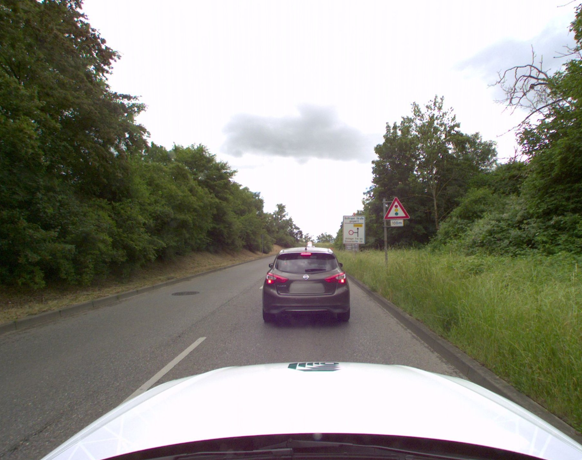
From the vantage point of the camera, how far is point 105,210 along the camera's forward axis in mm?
11784

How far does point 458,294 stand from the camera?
4897 mm

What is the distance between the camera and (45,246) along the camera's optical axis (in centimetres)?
896

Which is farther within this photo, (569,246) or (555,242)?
(555,242)

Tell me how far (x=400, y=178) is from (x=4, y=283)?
27.9 metres

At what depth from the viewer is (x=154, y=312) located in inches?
291

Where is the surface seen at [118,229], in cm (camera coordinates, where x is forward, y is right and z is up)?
(1166, -621, -1)

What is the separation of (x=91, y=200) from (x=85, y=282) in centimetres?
294

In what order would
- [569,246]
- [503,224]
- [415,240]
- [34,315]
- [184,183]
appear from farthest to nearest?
[415,240] > [184,183] > [503,224] > [569,246] > [34,315]

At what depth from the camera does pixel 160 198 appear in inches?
599

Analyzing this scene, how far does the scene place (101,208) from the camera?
38.4 ft

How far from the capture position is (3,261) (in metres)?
8.80

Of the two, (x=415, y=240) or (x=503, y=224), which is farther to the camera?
(x=415, y=240)

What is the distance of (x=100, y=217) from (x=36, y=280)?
317 centimetres

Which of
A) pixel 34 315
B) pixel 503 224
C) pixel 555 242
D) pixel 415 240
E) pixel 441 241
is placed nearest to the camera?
pixel 34 315

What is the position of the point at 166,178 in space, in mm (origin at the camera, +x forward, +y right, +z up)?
(18361, -7020, 2835)

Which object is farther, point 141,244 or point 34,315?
point 141,244

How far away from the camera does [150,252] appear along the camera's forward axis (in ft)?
40.8

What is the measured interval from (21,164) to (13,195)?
2.99 ft

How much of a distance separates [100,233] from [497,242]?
1581 cm

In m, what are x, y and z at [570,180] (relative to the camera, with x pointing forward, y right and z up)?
(12.24, 11.54, 2.03)

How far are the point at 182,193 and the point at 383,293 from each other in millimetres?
11396

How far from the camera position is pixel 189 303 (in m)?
8.39
